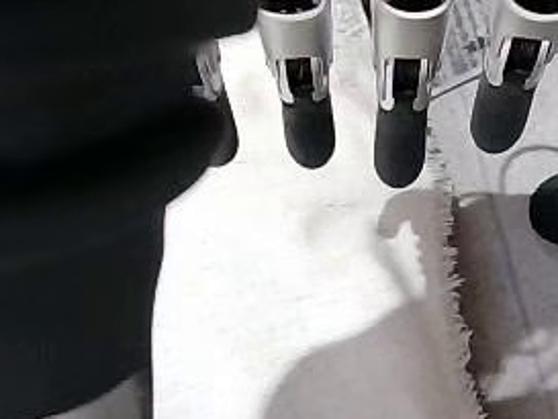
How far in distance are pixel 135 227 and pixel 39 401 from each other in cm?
2.1

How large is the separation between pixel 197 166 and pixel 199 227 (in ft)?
0.815

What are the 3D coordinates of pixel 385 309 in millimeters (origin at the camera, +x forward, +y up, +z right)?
(337, -53, 57)

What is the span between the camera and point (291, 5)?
0.144m

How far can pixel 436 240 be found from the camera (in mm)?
381

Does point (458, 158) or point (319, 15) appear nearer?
point (319, 15)

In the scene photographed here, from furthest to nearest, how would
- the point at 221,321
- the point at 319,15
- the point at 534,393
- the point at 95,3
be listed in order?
1. the point at 534,393
2. the point at 221,321
3. the point at 319,15
4. the point at 95,3

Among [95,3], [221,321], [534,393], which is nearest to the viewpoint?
[95,3]

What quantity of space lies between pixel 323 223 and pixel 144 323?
26.4 cm

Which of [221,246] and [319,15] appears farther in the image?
[221,246]

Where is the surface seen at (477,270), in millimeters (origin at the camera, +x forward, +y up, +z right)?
(578, -55, 181)

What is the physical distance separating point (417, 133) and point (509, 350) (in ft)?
1.475

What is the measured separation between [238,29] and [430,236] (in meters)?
0.322

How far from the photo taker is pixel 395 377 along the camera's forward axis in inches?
13.00

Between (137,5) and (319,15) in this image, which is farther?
(319,15)

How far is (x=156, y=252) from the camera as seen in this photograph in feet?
0.234

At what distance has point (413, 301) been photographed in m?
0.350

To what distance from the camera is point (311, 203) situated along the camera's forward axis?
336mm

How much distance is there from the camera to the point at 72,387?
7.0cm

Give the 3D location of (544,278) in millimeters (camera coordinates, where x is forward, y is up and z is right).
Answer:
(560, -61, 236)

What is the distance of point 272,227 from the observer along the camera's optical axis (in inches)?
12.86

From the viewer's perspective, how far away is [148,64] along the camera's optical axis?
0.061 m

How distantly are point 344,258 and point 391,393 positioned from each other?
0.076 meters
